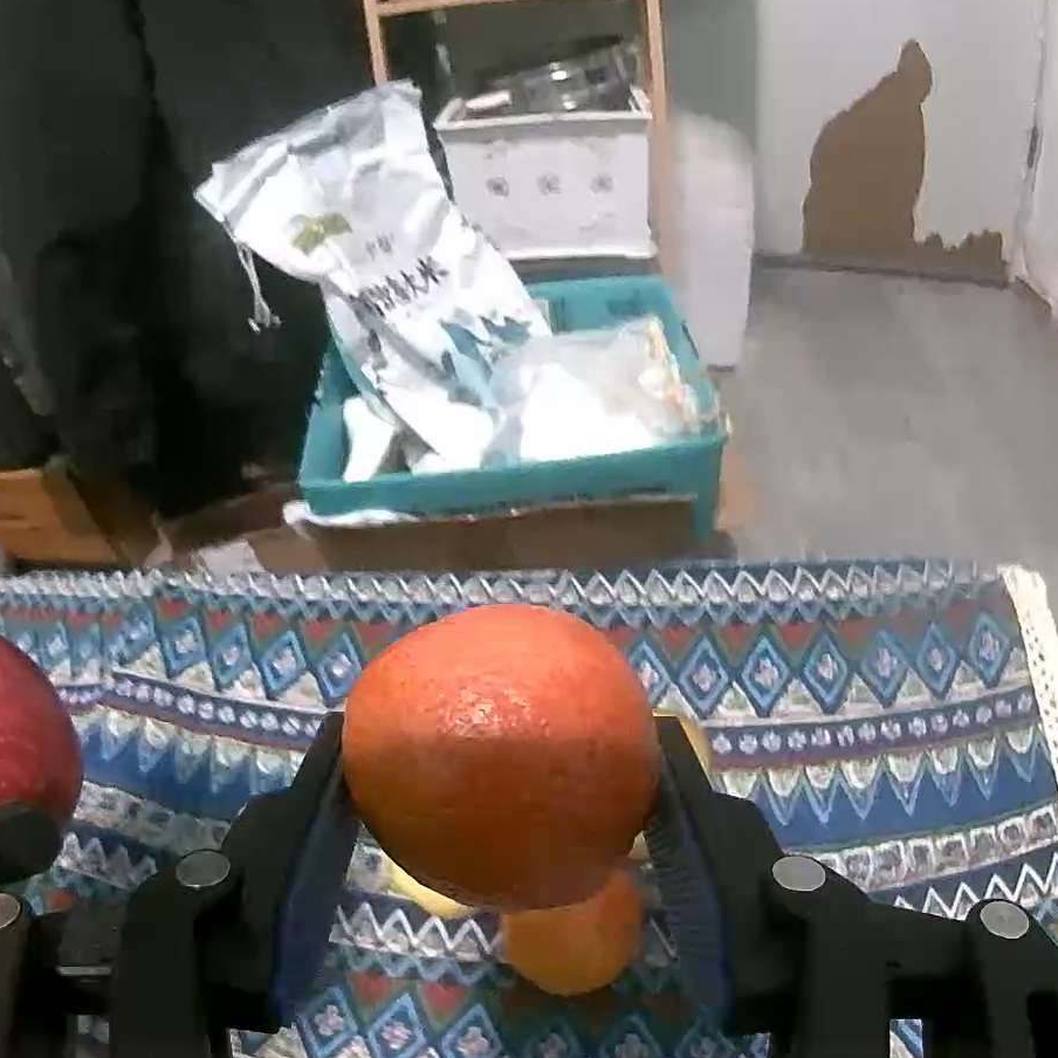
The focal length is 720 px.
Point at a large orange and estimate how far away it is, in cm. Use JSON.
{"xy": [501, 751], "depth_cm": 8.3}
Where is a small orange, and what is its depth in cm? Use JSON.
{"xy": [578, 947], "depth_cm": 26.5}
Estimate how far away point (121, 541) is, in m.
0.99
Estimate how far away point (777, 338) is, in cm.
128.7
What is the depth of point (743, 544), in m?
0.94
